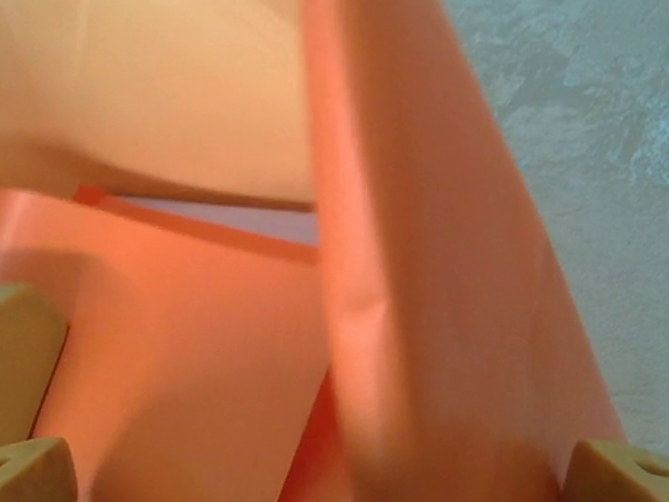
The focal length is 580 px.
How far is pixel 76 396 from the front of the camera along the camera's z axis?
4.62 inches

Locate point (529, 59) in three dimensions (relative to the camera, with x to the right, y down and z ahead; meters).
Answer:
(0.092, -0.090, 0.273)

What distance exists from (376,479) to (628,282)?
6.90 inches

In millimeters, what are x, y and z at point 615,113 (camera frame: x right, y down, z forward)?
(115, -56, 239)

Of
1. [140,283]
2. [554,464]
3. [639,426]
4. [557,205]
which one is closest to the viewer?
[554,464]

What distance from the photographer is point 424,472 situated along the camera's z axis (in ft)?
0.241

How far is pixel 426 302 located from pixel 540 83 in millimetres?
221

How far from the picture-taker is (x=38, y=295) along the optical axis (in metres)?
0.119

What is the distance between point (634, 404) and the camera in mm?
196

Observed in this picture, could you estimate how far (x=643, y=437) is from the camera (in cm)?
19.2

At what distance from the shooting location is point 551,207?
0.788ft

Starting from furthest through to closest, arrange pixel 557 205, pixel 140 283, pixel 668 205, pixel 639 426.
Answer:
pixel 557 205, pixel 668 205, pixel 639 426, pixel 140 283

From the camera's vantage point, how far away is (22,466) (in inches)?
3.14

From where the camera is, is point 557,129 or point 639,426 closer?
point 639,426

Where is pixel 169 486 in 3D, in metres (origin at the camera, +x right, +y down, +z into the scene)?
(-0.030, 0.044, 0.104)

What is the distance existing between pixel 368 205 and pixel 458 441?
0.035 metres

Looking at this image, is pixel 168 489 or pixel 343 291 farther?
pixel 168 489

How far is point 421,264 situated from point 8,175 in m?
0.122

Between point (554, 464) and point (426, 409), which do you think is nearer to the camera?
point (426, 409)

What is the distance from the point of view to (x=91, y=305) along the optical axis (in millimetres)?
124

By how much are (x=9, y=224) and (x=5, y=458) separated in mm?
77

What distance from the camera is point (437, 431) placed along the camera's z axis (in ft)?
0.249

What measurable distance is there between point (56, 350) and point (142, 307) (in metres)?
0.022
